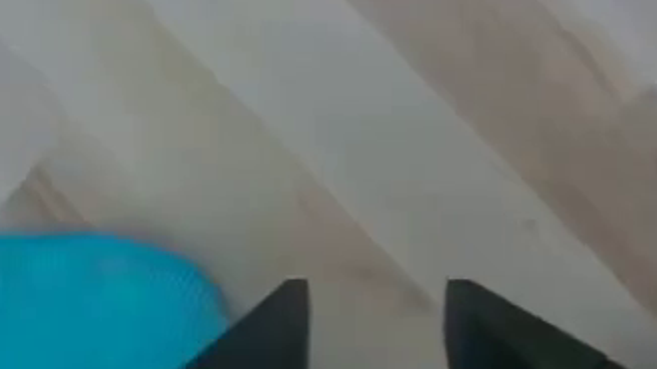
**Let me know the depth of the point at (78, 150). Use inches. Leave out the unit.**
8.2

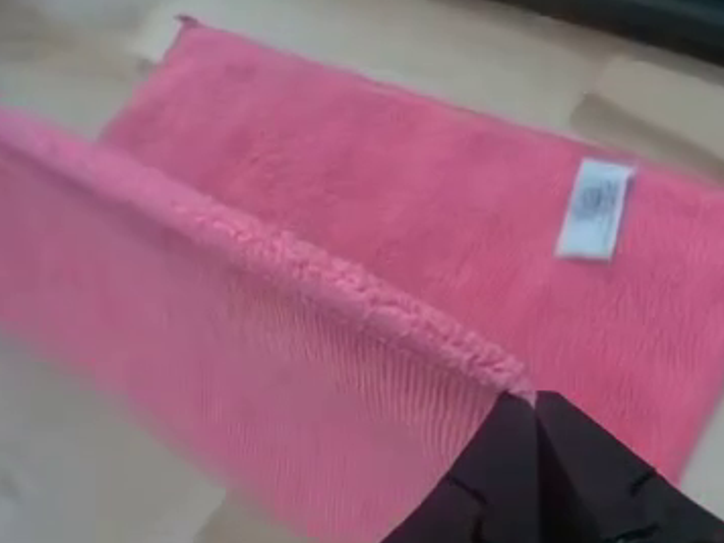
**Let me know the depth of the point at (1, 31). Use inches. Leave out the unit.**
17.5

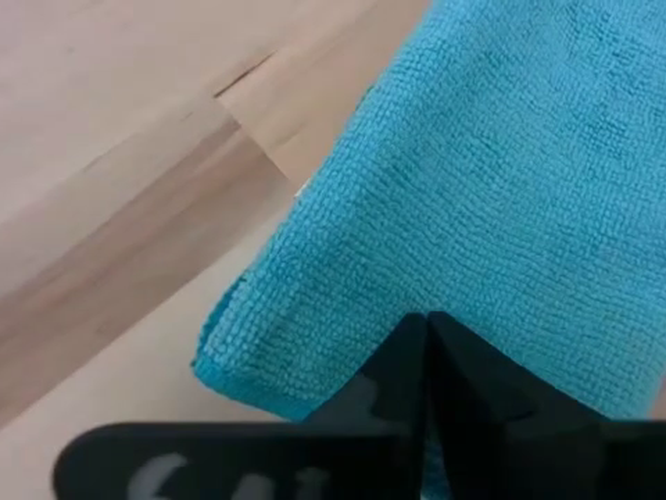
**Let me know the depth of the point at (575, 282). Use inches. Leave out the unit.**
4.2

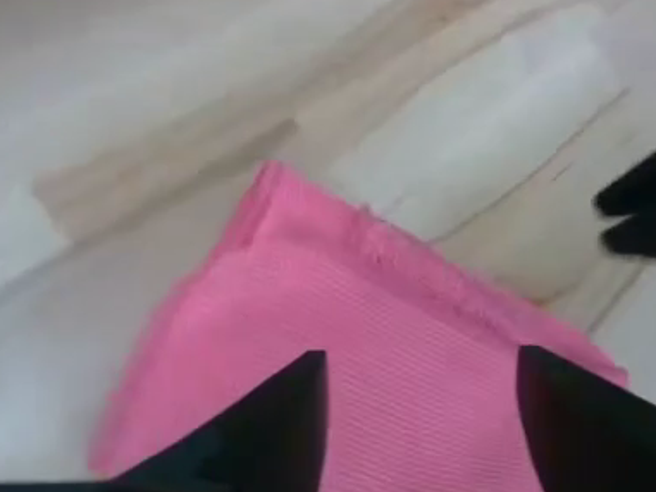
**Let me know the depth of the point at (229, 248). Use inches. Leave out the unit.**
7.5

